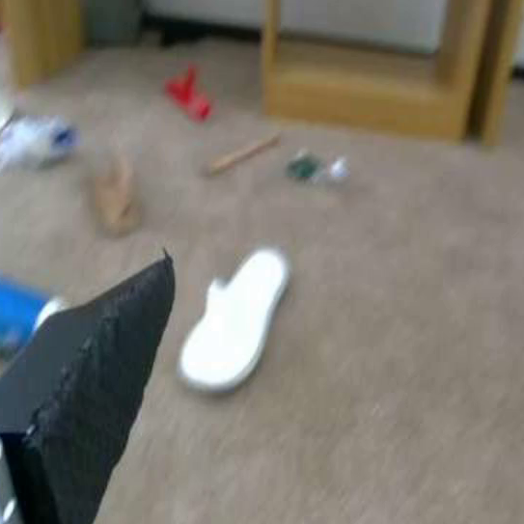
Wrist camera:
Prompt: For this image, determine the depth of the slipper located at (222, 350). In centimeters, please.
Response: It's about 66.5 centimeters away.

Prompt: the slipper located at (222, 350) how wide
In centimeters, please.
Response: 9.9 centimeters

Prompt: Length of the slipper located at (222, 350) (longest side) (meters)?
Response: It's about 0.259 meters long.

